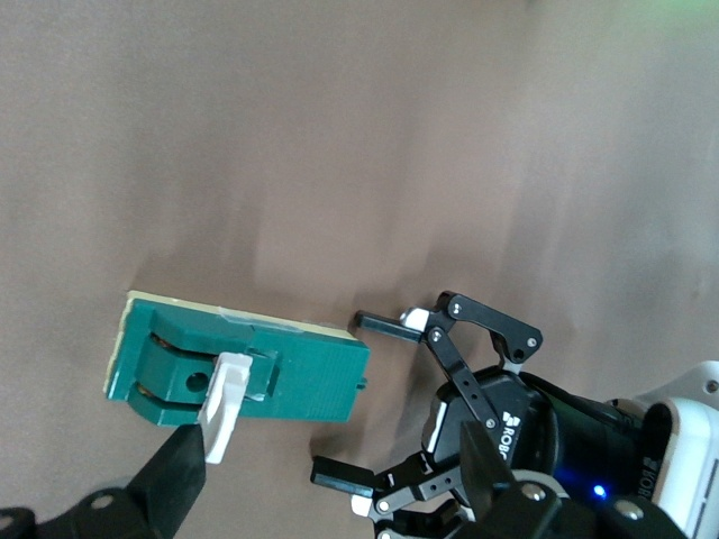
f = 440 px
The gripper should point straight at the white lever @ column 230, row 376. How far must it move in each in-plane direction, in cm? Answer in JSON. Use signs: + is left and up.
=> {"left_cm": 3.9, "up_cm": 1.9}
